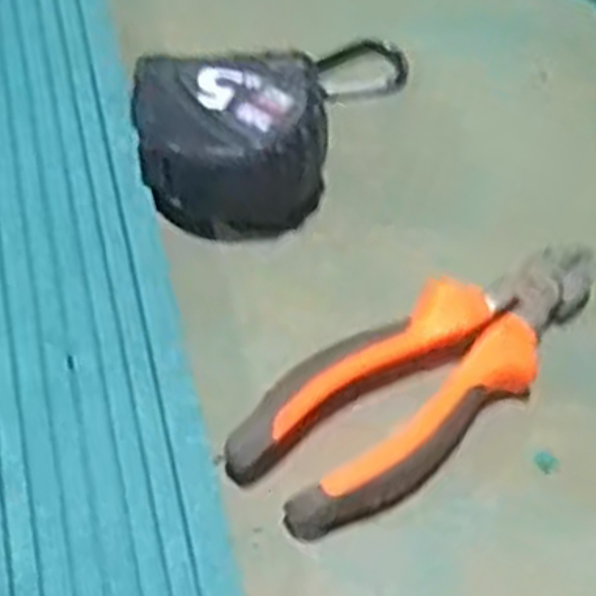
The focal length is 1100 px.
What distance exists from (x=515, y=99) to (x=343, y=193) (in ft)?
0.33

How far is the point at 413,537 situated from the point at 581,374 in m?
0.09

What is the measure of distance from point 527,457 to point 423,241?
9.8 centimetres

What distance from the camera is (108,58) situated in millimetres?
454

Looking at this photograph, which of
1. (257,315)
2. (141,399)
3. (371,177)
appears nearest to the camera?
(141,399)

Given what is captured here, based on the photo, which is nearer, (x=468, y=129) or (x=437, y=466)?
(x=437, y=466)

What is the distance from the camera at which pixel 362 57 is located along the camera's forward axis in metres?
0.48

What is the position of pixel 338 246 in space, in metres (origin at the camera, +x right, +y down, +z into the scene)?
(0.016, -0.020, 0.425)

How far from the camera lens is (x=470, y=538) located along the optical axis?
361 mm

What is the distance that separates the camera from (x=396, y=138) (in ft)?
1.52

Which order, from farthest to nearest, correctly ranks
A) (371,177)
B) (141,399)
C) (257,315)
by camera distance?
1. (371,177)
2. (257,315)
3. (141,399)

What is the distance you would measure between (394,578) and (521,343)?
0.09 meters

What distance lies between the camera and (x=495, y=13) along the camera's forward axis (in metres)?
0.52

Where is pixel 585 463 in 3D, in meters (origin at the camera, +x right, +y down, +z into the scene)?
(0.100, 0.058, 0.382)

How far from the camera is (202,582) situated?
327 mm

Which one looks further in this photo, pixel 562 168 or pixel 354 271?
pixel 562 168

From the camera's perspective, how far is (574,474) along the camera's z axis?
379 mm

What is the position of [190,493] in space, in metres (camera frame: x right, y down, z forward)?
(-0.034, 0.062, 0.344)

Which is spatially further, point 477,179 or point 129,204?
point 477,179

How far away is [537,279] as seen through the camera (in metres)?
0.40

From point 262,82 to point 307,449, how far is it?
0.14 meters

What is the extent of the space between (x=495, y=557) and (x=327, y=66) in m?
0.22

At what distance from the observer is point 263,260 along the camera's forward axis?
0.42m
